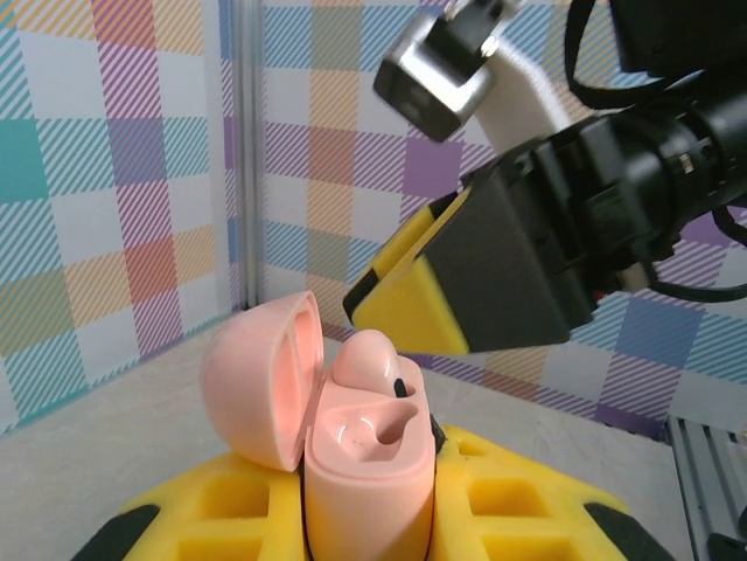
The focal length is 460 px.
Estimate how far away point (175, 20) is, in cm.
64.9
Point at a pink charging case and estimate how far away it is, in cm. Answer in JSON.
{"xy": [273, 403], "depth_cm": 7.5}
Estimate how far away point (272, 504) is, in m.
0.071
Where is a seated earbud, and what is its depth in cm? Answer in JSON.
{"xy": [367, 362], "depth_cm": 9.3}
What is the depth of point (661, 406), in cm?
65.2
